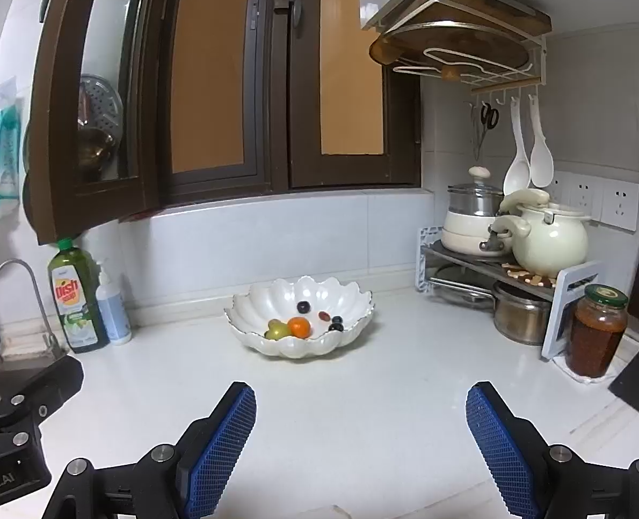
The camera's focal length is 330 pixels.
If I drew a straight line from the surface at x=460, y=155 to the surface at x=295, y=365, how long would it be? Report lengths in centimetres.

66.8 cm

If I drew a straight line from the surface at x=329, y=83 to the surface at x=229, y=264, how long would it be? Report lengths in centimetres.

51.0 cm

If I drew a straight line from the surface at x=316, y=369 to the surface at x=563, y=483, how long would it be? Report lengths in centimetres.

48.8 cm

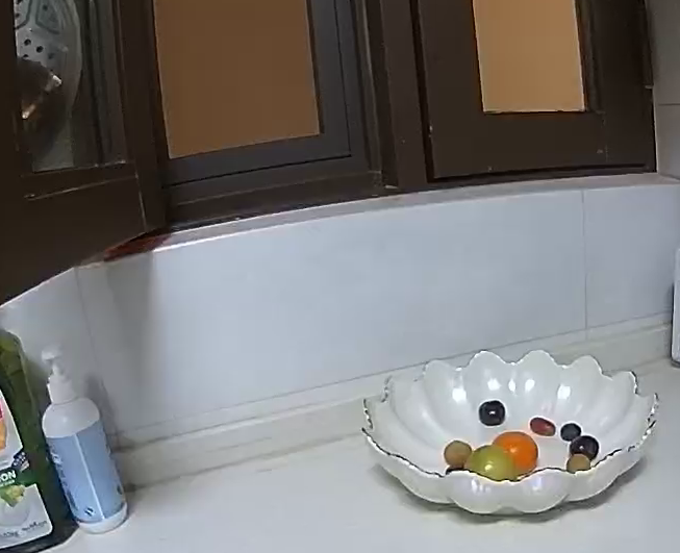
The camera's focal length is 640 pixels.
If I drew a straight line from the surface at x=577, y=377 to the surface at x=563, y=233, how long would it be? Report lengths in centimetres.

19.4 cm

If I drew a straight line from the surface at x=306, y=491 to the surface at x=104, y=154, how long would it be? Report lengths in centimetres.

38.4 cm

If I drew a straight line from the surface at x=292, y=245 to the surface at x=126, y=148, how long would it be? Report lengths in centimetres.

20.3 cm

